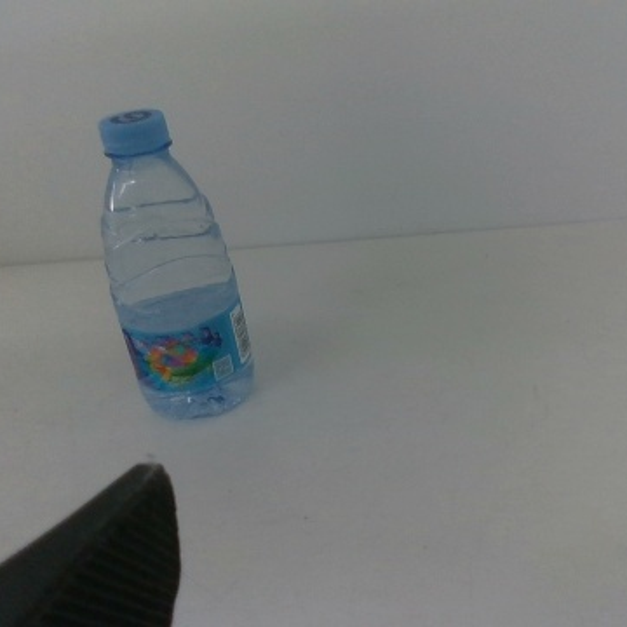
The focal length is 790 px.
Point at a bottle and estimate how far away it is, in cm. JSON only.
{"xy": [171, 272], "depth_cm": 41.0}
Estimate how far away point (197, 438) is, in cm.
43.2
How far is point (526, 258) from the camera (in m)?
0.594
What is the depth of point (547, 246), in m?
0.612
